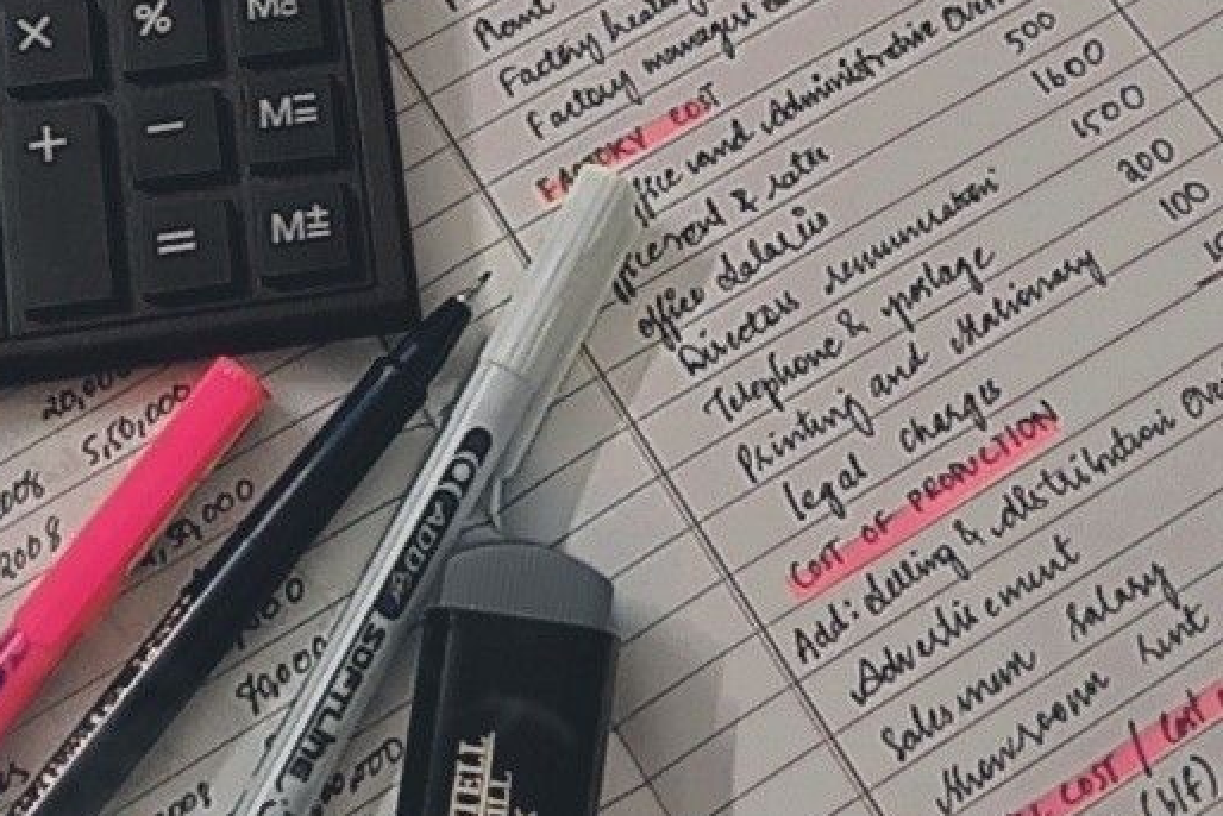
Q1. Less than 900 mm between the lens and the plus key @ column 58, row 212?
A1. yes

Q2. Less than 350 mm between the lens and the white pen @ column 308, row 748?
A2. no

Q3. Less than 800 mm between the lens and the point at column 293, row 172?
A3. yes

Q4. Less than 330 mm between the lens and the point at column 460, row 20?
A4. no

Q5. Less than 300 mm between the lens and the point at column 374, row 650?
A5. no

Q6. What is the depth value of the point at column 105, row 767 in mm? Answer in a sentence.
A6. It's about 468 mm away.

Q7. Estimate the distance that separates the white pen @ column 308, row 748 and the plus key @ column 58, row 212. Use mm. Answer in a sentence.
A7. That's roughly 75 mm.

